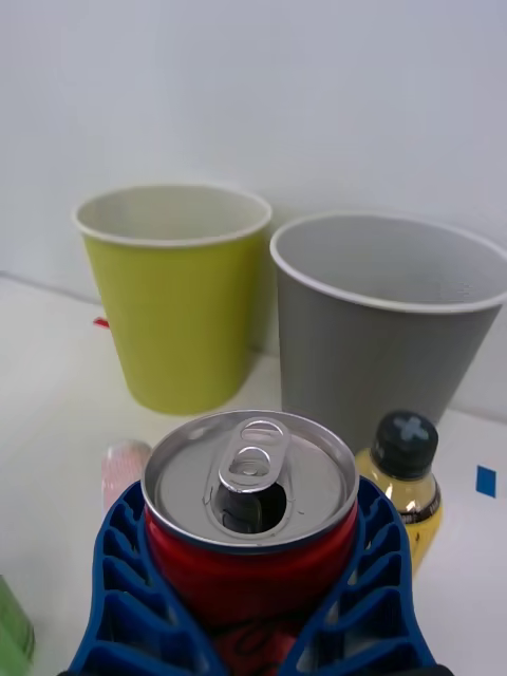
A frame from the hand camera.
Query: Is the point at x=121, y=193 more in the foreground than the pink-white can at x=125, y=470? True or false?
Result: False
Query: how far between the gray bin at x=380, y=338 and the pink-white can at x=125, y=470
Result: 256mm
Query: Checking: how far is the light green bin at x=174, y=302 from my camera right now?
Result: 411mm
